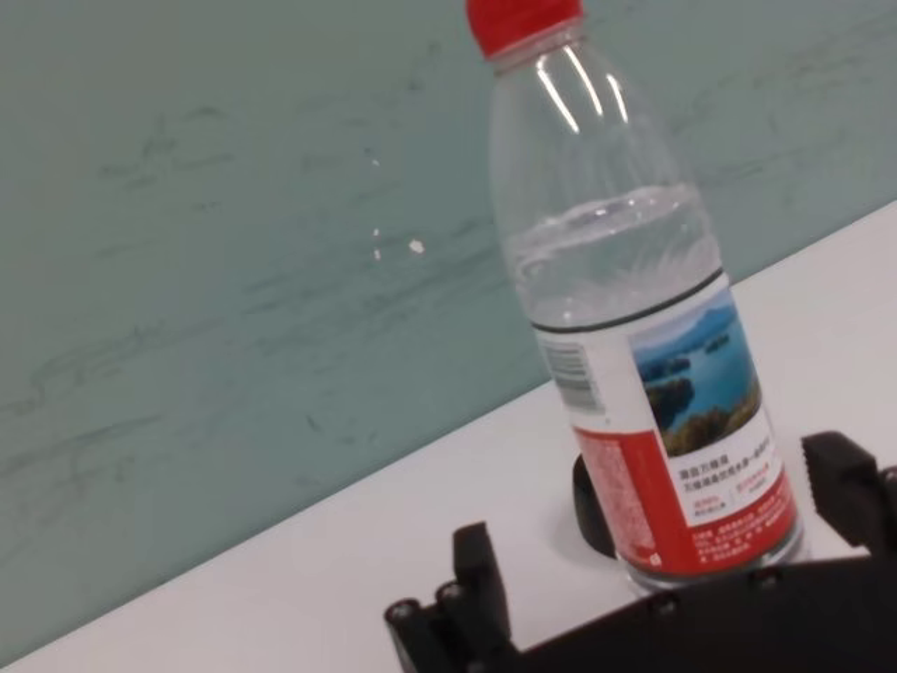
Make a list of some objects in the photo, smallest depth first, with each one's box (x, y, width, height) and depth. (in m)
- plastic water bottle: [467, 0, 336, 589]; 0.239 m
- black round object: [573, 456, 42, 102]; 0.364 m

